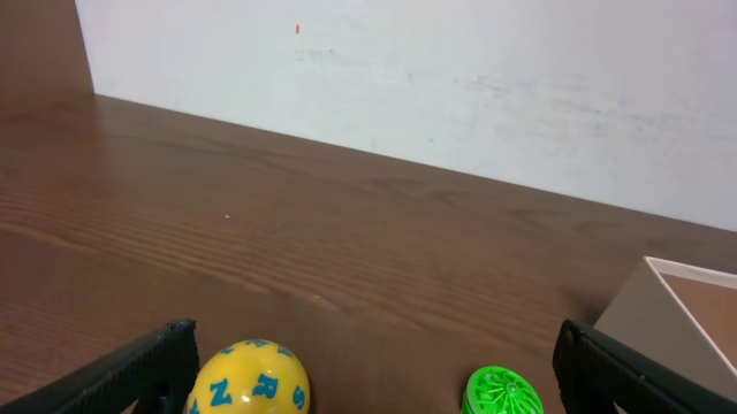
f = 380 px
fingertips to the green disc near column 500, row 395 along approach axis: 95 millimetres
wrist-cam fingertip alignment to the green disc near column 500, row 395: 85 millimetres right and 146 millimetres down
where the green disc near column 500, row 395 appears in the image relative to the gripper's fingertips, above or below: below
